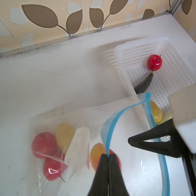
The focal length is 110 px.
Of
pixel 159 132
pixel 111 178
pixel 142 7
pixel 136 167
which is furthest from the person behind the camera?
pixel 142 7

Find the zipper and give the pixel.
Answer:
(121, 112)

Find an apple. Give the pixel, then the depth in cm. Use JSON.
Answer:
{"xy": [43, 145], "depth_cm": 29.2}

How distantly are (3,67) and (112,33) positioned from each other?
45.8 cm

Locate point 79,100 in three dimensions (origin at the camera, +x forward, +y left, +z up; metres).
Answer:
(0.395, 0.062, -0.009)

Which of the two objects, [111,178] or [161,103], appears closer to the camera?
[111,178]

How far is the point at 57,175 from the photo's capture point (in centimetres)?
30.9

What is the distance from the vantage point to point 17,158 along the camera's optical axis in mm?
324

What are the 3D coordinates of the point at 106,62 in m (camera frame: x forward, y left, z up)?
(0.458, -0.039, 0.138)

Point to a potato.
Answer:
[65, 135]

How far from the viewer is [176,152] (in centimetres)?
14.7

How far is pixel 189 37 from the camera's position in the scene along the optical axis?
0.58 m

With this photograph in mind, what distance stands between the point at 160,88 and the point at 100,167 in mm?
454

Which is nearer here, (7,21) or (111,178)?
(111,178)

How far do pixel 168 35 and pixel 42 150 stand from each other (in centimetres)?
74.6

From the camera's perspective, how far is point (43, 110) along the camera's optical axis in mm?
374

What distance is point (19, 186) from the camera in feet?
1.00

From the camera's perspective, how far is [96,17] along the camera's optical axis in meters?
0.50

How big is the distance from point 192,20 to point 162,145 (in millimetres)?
821

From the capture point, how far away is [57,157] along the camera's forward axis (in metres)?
0.31

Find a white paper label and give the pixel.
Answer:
(77,147)
